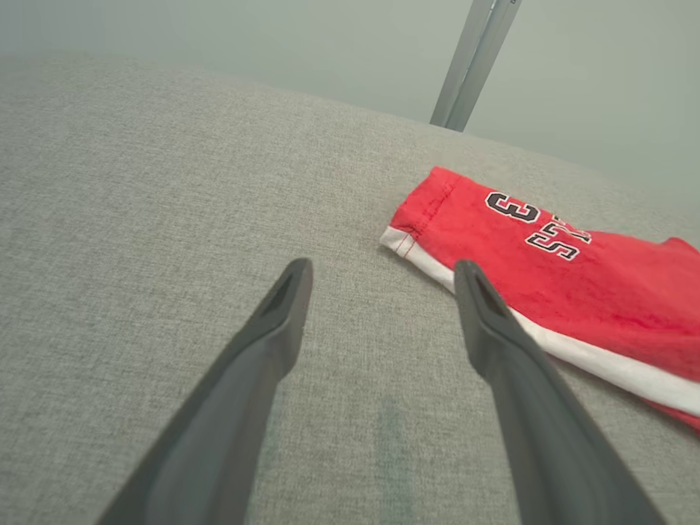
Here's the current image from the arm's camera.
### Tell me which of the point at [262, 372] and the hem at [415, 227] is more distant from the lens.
the hem at [415, 227]

